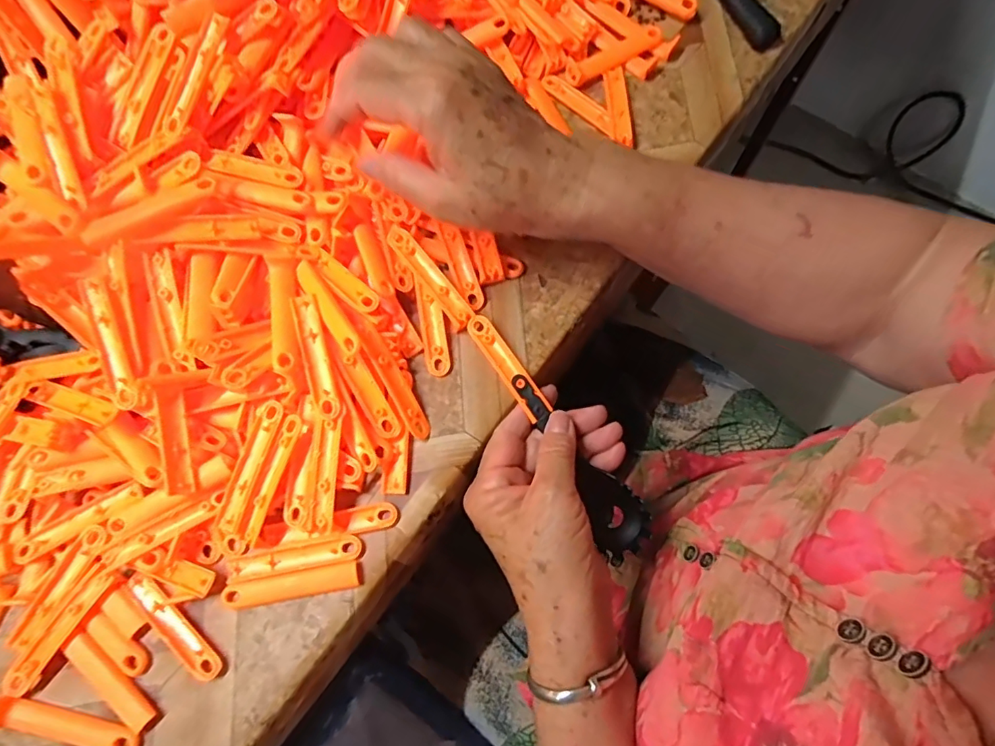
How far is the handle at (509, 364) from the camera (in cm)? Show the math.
Edges: (470, 317), (547, 422)
Real size ≈ 8.1 cm
Size in pixels = sqrt((547 - 470)^2 + (422 - 317)^2) = 130 px
Focal length ≈ 520 px
Depth = focal length * real size / size in pixels = 520 * 8.1 / 130 = 32.4 cm
